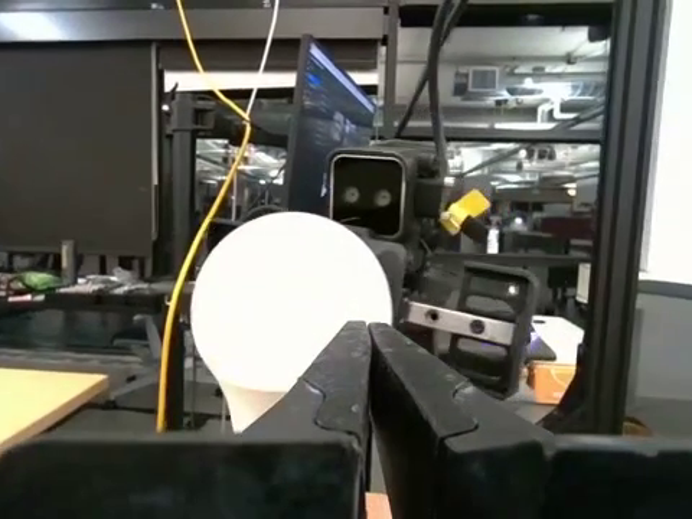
Could you estimate how far the bulb near (283, 310) is from the camera (meters)? Leave out the unit.
Answer: 0.13
Tell me how far into the scene the point at (397, 23) sits, measured from the camera. Give it in meters. Leave out the unit.
Answer: 2.72
Identify whichever of the point at (294, 178) and the point at (28, 142) lies farther from the camera.
Answer: point at (28, 142)
Determine whether the point at (29, 113) is located at a distance greater than 1 m from the camera. Answer yes or no.
Answer: Yes
Looking at this photo, what's the depth of the point at (329, 310) (meters)? Leave out the unit.
Answer: 0.13
Tell me the distance from the camera to the point at (38, 139). Give it in meters. Leave out the unit.
Answer: 2.66
Estimate the distance from the camera to the point at (81, 136). Give it in meters. Leave out the unit.
Answer: 2.68
